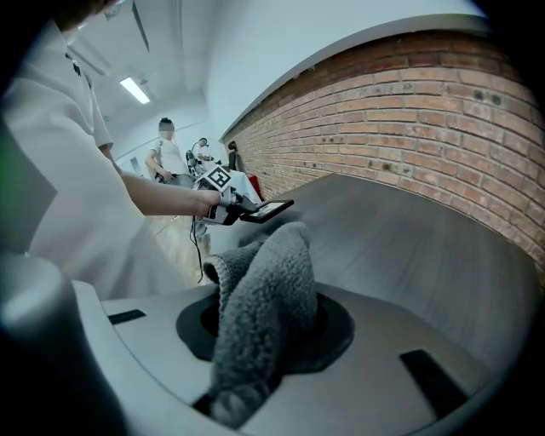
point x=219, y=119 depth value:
2.29 m
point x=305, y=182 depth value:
1.11 m
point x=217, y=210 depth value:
0.34 m
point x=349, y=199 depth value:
0.48 m
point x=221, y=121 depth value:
2.20 m
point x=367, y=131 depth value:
0.48 m
